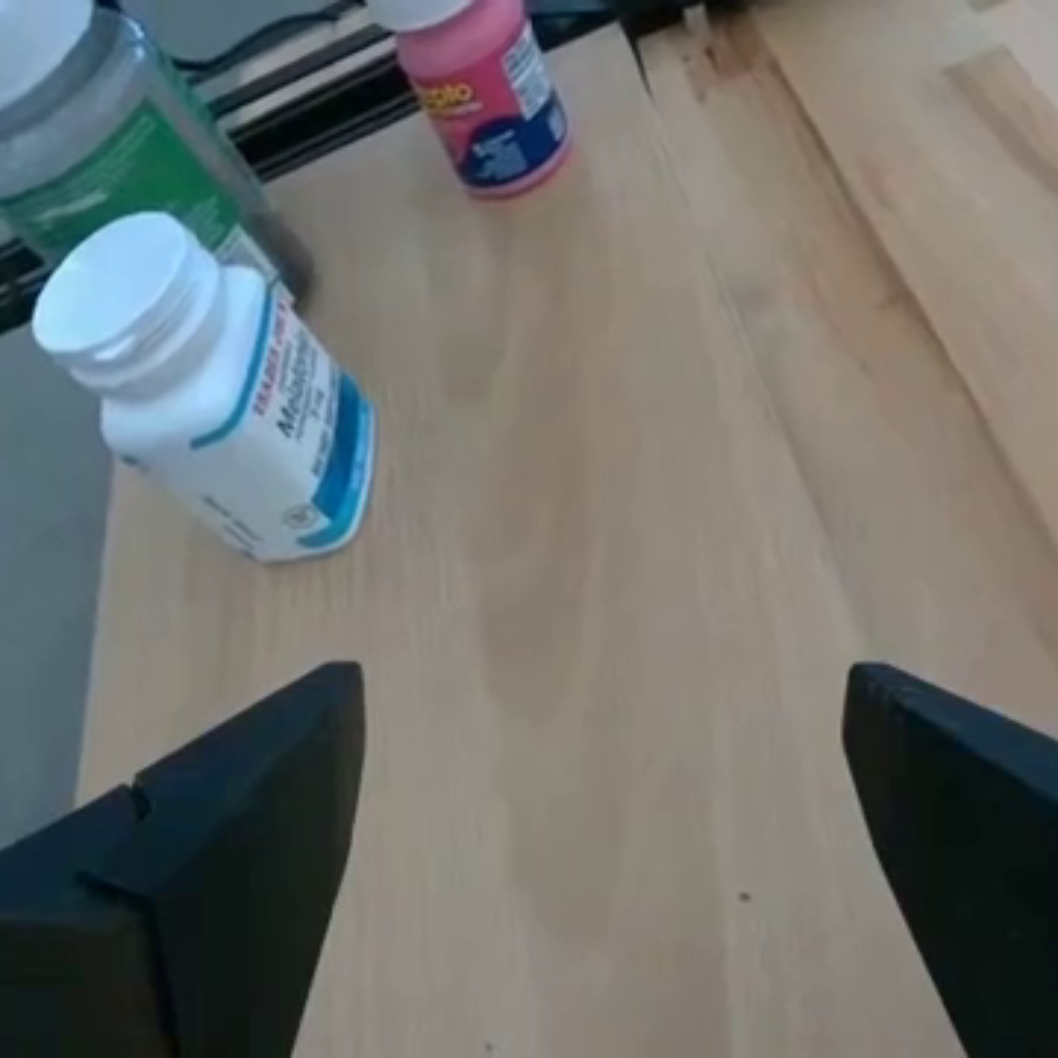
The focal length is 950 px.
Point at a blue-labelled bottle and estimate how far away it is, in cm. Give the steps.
Location: (207, 383)
Endpoints: (61, 267), (365, 498)
Size in the image = sqrt((365 - 61)^2 + (498 - 267)^2) = 382 px
Actual size: about 8.8 cm
Distance from the camera = focal length * actual size / size in the image = 950 * 8.8 / 382 = 21.9 cm
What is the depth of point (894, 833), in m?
0.09
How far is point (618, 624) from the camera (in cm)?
20.8
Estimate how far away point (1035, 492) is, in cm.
34.2
